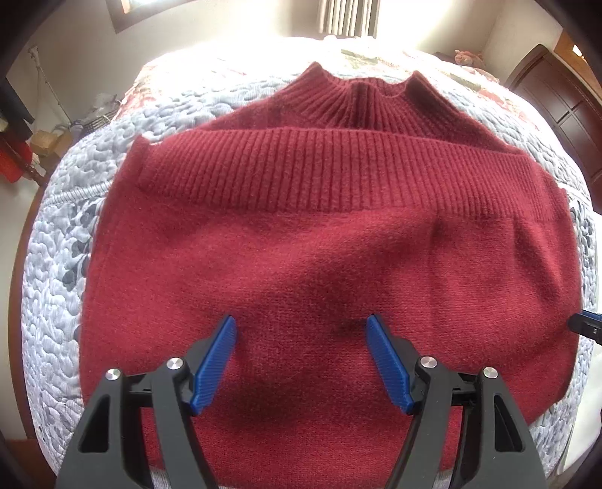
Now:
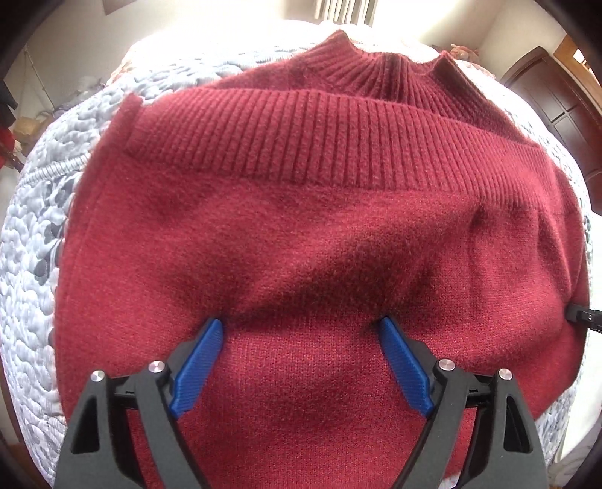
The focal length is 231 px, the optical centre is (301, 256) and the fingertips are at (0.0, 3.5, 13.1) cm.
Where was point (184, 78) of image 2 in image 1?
[185, 116]
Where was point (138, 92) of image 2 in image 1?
[148, 127]
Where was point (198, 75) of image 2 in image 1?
[197, 113]
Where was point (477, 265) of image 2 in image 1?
[438, 276]
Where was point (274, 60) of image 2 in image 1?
[259, 97]
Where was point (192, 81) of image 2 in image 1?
[191, 120]
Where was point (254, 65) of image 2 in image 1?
[243, 103]
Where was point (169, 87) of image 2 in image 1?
[172, 124]
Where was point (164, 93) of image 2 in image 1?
[168, 130]
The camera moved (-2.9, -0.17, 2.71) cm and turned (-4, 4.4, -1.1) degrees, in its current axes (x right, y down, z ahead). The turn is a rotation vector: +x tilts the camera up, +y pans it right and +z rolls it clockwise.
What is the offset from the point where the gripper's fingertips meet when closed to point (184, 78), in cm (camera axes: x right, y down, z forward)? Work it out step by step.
Match in image 1: (185, 116)
Lens distortion: too large to triangulate
Depth by eye ~ 14.2 cm
Right of the camera ~ -10.5 cm
Down from the camera ~ -16.1 cm
Offset = (right, down, depth) - fingertips = (-10.5, -16.1, 14.2) - (0.0, 3.5, 13.1) = (-10.5, -19.6, 1.1) cm
If I closed now, would that point be between the fingertips? no
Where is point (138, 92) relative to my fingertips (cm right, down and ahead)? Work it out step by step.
Match in image 1: (148, 127)
Lens distortion: too large to triangulate
Depth by eye ~ 14.6 cm
Right of the camera ~ -16.7 cm
Down from the camera ~ -16.8 cm
Offset = (right, down, depth) - fingertips = (-16.7, -16.8, 14.6) - (0.0, 3.5, 13.1) = (-16.7, -20.3, 1.5) cm
If I closed now, would that point be between the fingertips? no
